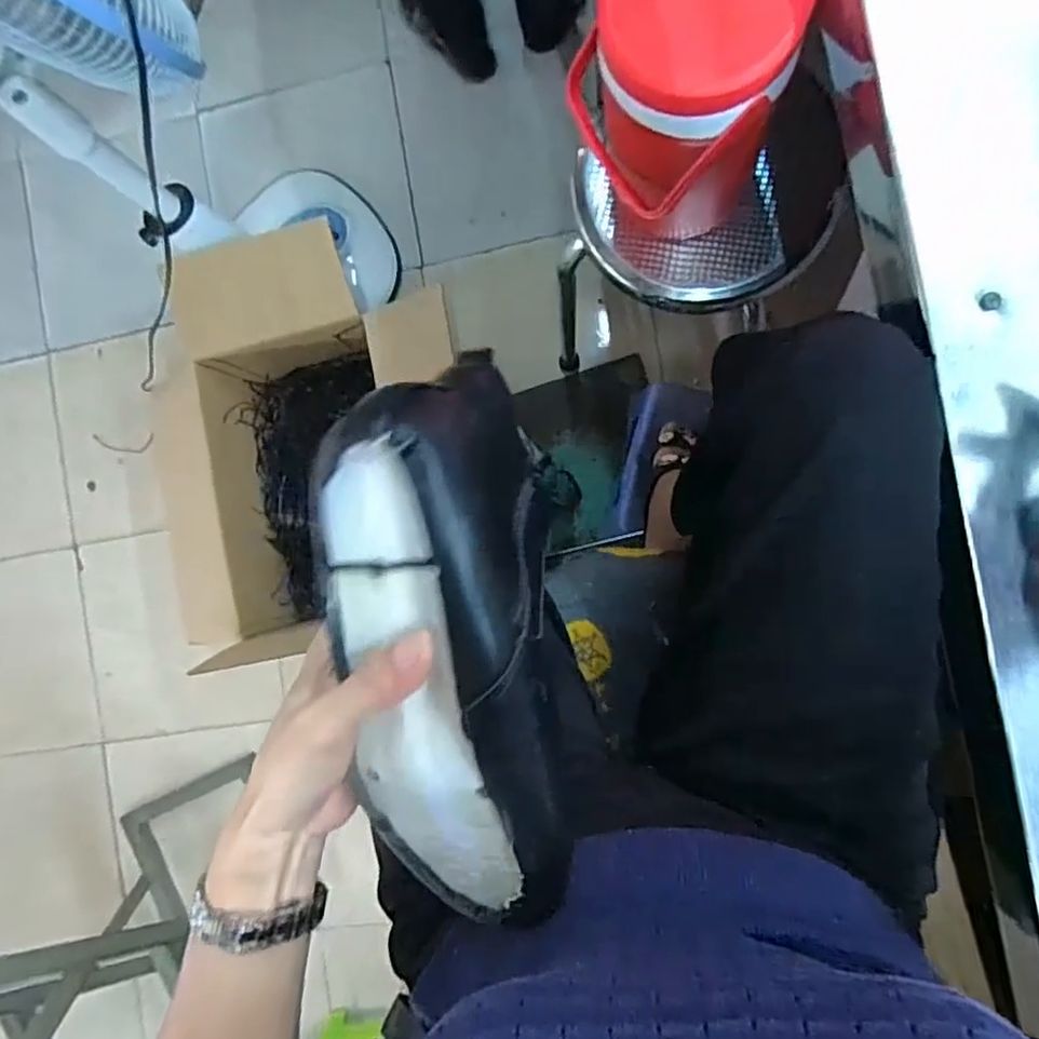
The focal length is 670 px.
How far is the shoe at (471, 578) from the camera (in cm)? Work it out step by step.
Opposite edges: (467, 351), (516, 924)
Real size parallel to the image plane ~ 27.2 cm
Size in the image = sqrt((516 - 467)**2 + (924 - 351)**2) = 575 px
Depth = focal length * real size / size in the image = 670 * 27.2 / 575 = 31.7 cm
